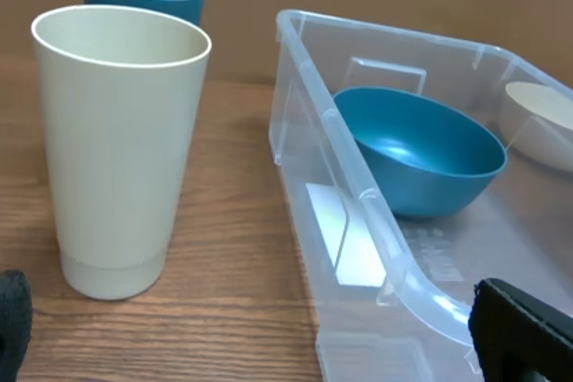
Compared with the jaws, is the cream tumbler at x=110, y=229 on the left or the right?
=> left
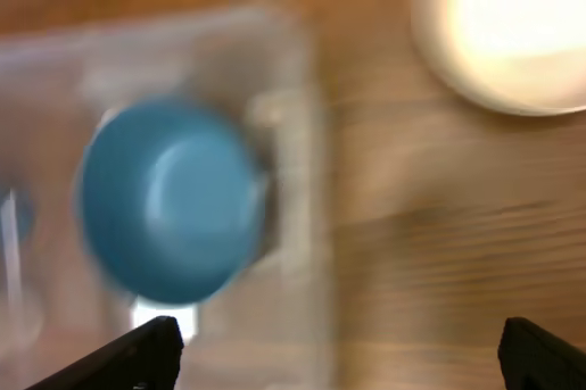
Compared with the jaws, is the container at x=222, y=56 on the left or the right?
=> left
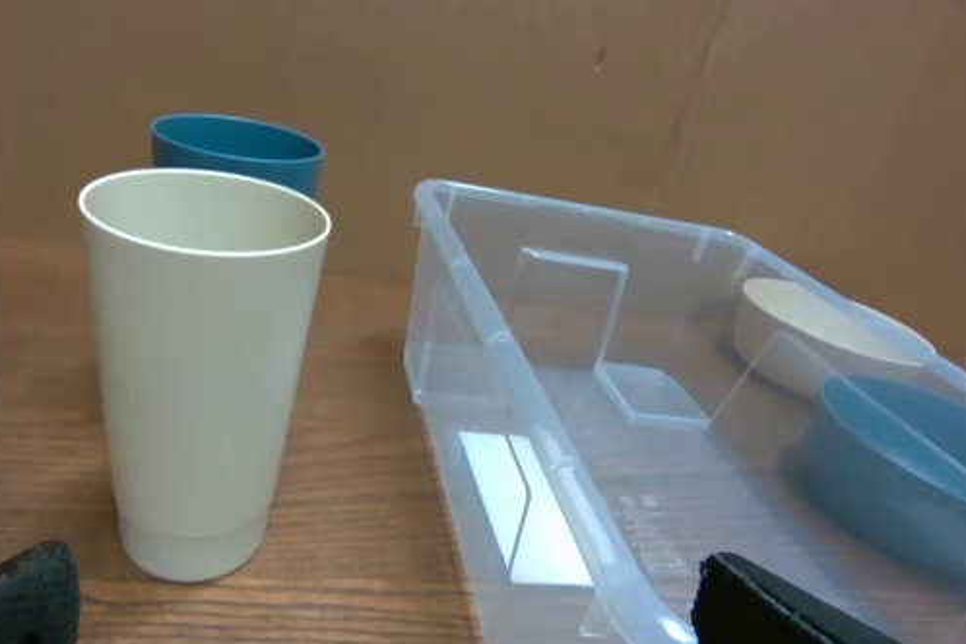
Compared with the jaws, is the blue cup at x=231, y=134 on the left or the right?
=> left
